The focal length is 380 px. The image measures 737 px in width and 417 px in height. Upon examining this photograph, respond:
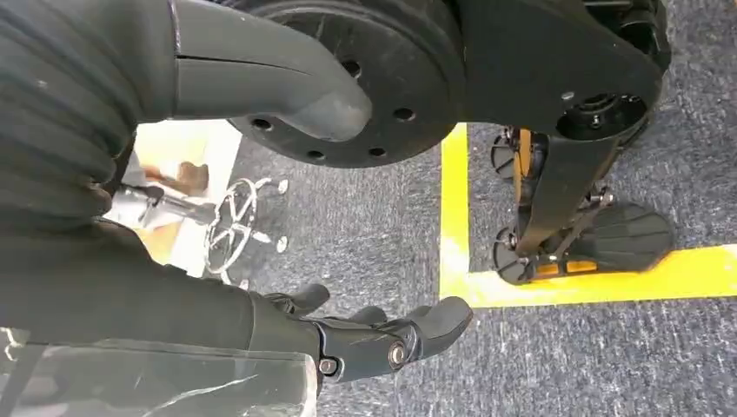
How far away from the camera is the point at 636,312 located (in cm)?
52.1

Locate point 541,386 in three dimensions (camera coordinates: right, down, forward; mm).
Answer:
(262, 266, 566)

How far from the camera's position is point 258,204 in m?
1.263

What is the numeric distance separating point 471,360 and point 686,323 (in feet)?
1.009

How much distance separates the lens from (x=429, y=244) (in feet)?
2.556

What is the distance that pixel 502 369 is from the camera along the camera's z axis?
1.998 ft

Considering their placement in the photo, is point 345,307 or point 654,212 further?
point 345,307

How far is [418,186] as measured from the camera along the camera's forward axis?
2.778 ft

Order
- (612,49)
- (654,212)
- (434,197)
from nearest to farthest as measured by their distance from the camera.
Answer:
(612,49), (654,212), (434,197)

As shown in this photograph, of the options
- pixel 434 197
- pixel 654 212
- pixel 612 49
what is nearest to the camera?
pixel 612 49

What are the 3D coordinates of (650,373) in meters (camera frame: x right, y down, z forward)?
(0.371, 0.214, 0.491)

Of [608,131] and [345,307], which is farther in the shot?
[345,307]

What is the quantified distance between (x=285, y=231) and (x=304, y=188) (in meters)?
0.138

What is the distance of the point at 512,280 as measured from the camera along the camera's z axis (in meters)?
0.628

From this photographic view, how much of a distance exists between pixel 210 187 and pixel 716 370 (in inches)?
58.66

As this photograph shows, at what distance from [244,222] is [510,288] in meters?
0.927

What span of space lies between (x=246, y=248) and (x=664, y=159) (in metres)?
1.093

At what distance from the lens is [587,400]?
1.723 feet

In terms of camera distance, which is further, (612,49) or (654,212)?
(654,212)

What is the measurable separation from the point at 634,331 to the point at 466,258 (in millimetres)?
282

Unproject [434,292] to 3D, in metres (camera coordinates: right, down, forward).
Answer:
(0.129, 0.159, 0.736)

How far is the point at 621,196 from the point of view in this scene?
57.8 centimetres

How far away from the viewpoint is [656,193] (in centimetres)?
55.0
